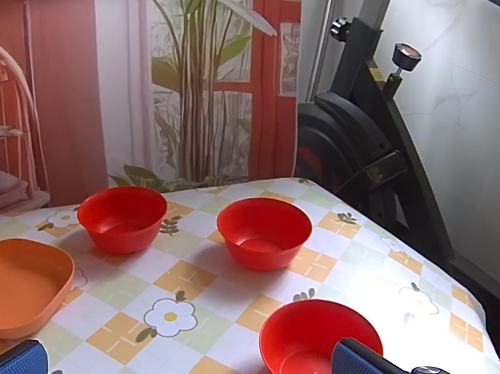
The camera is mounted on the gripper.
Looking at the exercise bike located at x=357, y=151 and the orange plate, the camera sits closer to the orange plate.
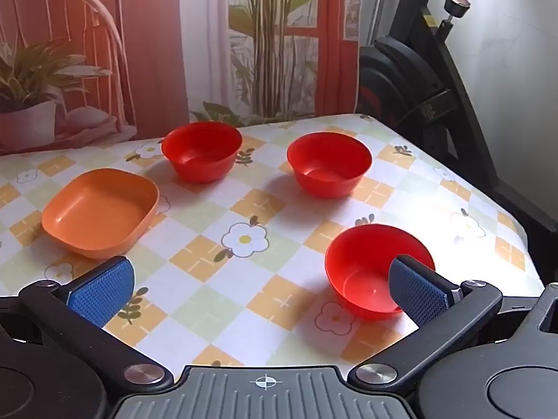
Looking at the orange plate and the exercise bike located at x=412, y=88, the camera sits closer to the orange plate.
